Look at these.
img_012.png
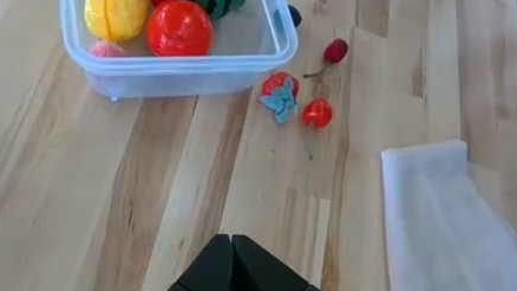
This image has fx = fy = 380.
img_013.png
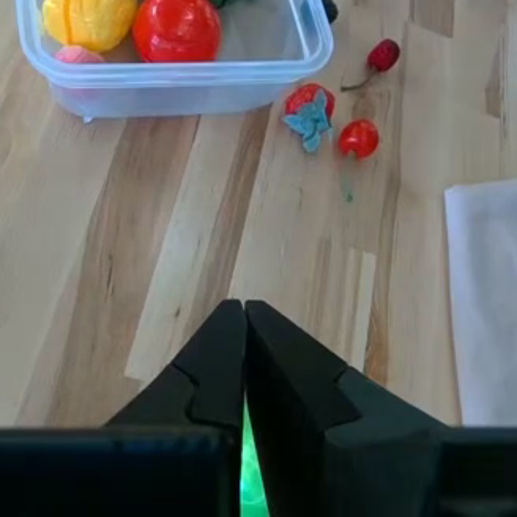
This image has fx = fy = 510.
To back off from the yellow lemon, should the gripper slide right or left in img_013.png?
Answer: right
